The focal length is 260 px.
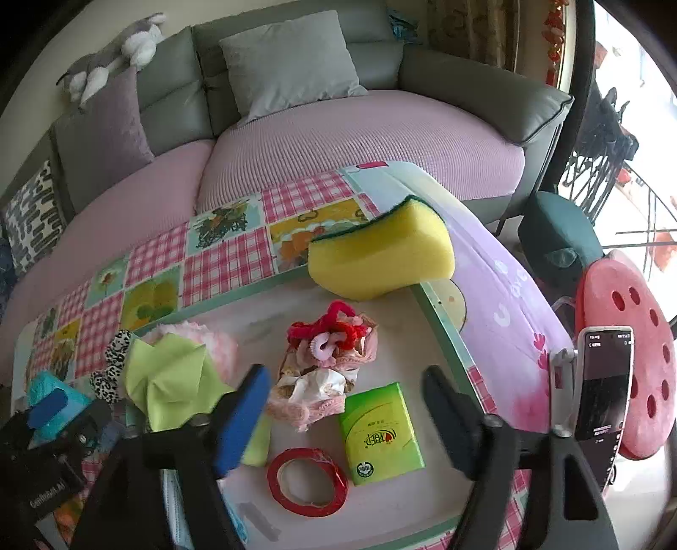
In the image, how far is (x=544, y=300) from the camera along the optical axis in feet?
0.747

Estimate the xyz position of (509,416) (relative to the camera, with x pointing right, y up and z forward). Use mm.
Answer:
(136, -96, 165)

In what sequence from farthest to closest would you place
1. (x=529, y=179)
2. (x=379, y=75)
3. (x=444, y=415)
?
(x=379, y=75) → (x=529, y=179) → (x=444, y=415)

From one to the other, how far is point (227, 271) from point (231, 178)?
0.253 meters

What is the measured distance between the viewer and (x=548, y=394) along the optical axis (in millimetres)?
171

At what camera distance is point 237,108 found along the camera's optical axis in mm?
648

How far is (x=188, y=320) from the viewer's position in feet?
0.750

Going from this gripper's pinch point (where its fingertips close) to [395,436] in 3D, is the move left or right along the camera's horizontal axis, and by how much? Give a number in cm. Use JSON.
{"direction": "right", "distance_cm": 3.3}

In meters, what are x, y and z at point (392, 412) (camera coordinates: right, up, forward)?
(0.033, -0.075, 0.157)

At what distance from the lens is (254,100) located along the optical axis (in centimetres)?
55.4

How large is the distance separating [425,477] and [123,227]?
0.650 m

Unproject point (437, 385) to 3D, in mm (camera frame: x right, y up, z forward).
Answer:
(36, -33, 92)

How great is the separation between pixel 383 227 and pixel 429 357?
4.19 inches

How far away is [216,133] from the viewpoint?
71.0 centimetres

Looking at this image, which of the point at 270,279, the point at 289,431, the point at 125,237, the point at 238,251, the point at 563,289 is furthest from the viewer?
the point at 563,289

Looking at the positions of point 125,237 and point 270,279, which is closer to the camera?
point 270,279

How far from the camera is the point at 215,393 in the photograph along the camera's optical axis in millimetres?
170

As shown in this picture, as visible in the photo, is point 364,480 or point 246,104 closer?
point 364,480

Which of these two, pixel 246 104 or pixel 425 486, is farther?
pixel 246 104

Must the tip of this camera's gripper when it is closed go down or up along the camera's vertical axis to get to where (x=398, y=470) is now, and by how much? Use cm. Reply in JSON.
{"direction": "down", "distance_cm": 7.3}

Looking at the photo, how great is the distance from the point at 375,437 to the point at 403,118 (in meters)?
0.624

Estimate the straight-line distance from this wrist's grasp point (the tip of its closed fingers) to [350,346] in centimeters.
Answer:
3.7

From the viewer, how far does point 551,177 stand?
0.624m

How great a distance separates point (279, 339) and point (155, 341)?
0.367ft

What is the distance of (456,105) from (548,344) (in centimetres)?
72.2

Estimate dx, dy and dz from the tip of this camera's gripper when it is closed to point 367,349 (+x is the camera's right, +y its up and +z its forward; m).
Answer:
(0.017, 0.000, 0.054)

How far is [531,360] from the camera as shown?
188 mm
